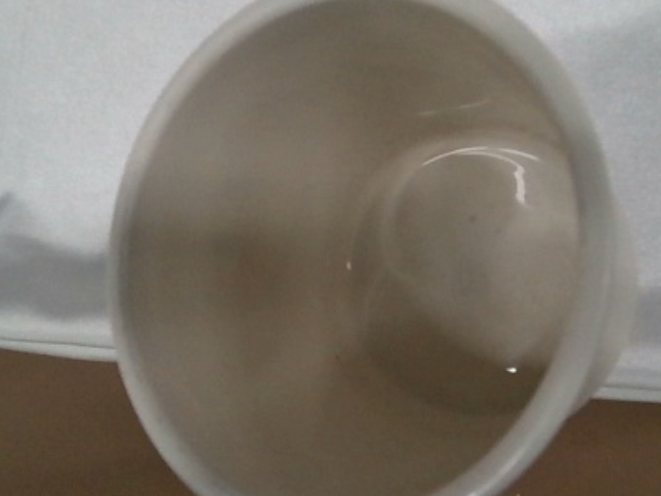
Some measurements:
Query: Give me the range from the camera to point 300,12. Measure in cm. Answer in JSON.
Result: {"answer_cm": 12.0}
Query: What's the distance from my viewpoint to point 87,252? Measure in cm. Answer in JSON.
Result: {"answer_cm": 24.5}
Query: in the picture how much farther away point 620,182 is than point 207,215
Measure in cm. Answer in JSON.
Result: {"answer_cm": 5.9}
Query: How far away from the viewer does point 24,292 sit? Measure in cm. Answer in JSON.
Result: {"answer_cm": 26.3}
